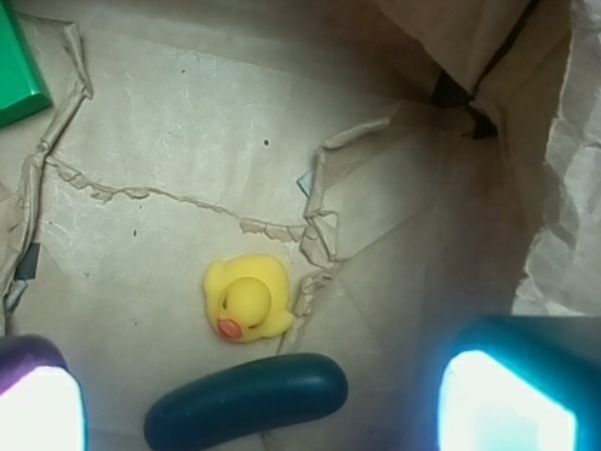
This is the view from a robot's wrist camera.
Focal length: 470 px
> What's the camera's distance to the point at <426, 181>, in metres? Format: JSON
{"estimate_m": 0.20}
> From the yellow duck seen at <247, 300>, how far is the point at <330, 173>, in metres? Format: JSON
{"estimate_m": 0.06}
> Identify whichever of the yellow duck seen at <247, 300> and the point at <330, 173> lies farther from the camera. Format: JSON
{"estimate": "point at <330, 173>"}
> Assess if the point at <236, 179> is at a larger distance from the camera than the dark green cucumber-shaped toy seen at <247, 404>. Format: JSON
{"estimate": true}
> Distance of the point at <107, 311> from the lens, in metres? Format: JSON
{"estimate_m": 0.17}
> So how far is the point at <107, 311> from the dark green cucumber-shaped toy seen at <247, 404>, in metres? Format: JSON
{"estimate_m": 0.06}
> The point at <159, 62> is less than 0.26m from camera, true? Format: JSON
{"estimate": true}
